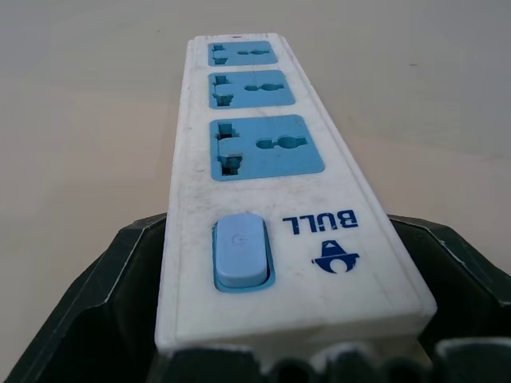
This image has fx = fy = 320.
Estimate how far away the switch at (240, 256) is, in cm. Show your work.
Real size ≈ 1.6 cm
Edges: (236, 214), (243, 287)
Size in the image = √((243 − 236)² + (287 − 214)²) = 73 px
Distance from the camera = focal length × real size ÷ size in the image = 320 × 1.6 ÷ 73 = 7.0 cm
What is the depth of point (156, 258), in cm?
7.5
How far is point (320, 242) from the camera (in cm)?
6.9
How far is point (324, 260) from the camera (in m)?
0.067
